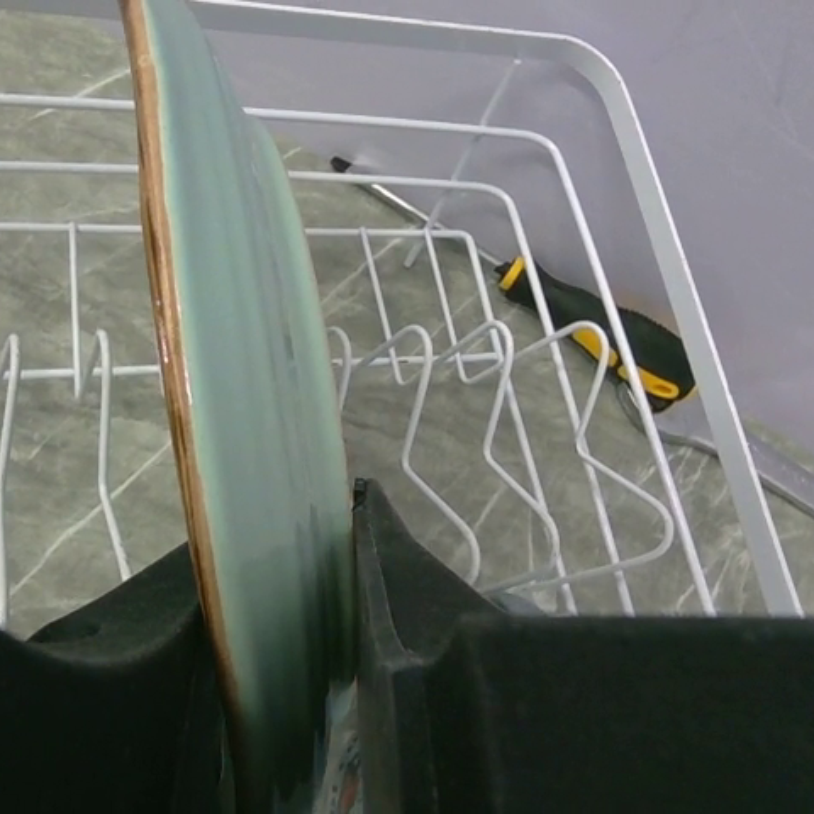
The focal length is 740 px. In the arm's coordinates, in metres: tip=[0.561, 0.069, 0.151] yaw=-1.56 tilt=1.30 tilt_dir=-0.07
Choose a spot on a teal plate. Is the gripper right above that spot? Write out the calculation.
Teal plate: pixel (245, 356)
Where the gripper would land: (227, 602)
Offset right in the picture ≈ -0.022 m, ignoring height (the point only appears right of the landing spot because of the viewpoint)
Offset up in the picture ≈ -0.003 m
Picture right, in the arm's axes = (cos(yaw), sin(yaw)) = (cos(-1.56), sin(-1.56)) = (0.011, -1.000)
Picture up, in the arm's axes = (-sin(yaw), cos(yaw)) = (1.000, 0.011)
Move = offset right * picture right + offset up * picture up = -0.022 * (0.011, -1.000) + (-0.003) * (1.000, 0.011) = (-0.003, 0.022) m
New position = tip + move = (0.561, 0.069) + (-0.003, 0.022) = (0.558, 0.091) m
Length of the move = sqrt((-0.003)^2 + 0.022^2) = 0.022 m
Lined up (within 0.02 m)? 0.022 >= 0.02, so no
